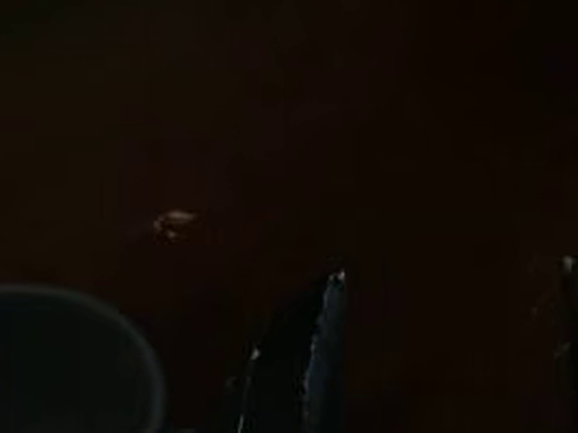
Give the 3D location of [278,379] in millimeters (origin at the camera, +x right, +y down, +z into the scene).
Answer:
(-1, 15, 86)

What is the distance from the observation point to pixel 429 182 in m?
0.362

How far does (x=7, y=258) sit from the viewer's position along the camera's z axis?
1.122 ft

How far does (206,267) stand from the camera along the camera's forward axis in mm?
330

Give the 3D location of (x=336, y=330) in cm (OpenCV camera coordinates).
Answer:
(0.5, 1.3, 10.0)

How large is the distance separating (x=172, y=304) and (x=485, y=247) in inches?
4.54

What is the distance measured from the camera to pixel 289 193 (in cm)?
36.2

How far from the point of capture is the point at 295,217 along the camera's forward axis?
1.143ft

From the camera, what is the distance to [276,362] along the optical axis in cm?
8.9

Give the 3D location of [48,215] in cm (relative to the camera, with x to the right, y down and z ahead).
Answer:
(-9.3, -0.1, 36.1)

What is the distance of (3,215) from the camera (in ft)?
1.193

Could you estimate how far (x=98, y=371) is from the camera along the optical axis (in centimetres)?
24.6

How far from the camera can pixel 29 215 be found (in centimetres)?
36.2
